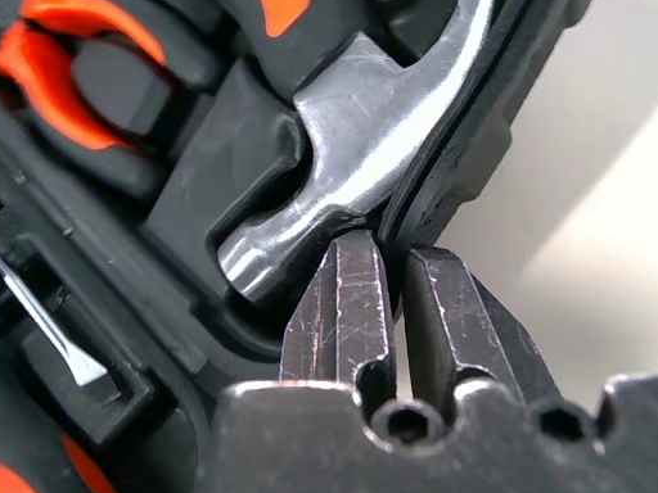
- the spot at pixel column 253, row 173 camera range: 0.104 m
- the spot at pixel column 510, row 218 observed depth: 0.149 m
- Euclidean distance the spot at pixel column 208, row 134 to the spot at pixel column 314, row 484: 0.085 m
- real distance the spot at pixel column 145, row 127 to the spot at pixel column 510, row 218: 0.106 m
